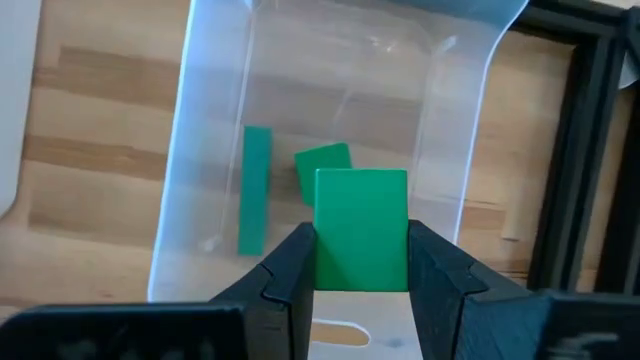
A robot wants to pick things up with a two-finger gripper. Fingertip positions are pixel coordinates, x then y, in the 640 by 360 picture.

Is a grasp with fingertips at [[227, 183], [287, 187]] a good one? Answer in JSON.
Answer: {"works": true}

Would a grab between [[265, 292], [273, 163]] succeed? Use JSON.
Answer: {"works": false, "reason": "finger_hits_object"}

